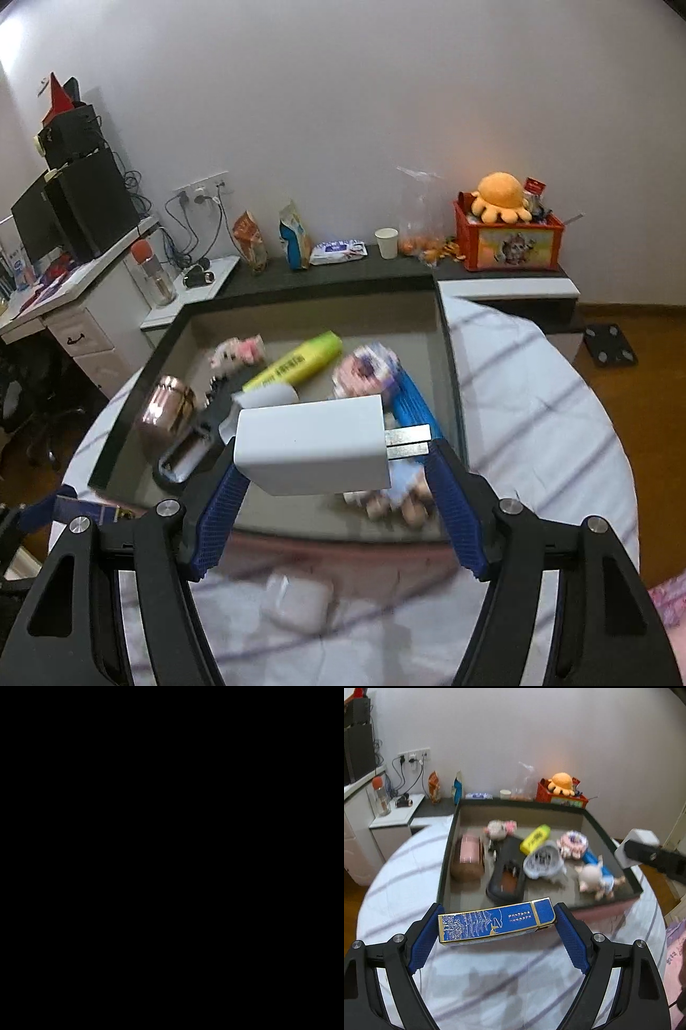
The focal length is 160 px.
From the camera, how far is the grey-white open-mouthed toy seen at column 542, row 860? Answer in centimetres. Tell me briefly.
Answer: Roughly 22.7 centimetres.
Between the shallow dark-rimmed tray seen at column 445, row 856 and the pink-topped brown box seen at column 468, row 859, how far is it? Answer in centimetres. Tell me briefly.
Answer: My estimate is 2.7 centimetres.
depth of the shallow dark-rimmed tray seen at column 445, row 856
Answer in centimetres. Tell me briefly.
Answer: 18.1 centimetres or so.
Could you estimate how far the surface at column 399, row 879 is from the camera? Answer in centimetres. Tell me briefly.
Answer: The camera is 19.9 centimetres from the surface at column 399, row 879.
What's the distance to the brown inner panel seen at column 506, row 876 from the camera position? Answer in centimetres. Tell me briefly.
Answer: That's 20.2 centimetres.
